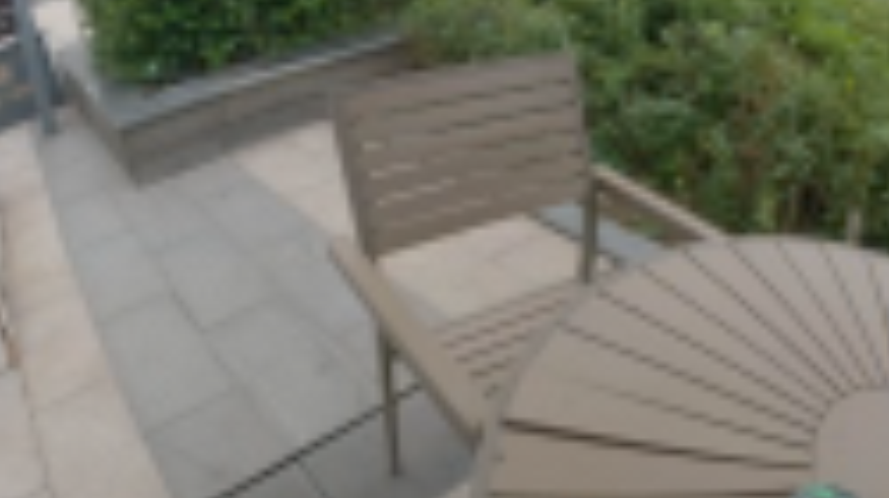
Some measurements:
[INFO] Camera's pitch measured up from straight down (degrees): 58
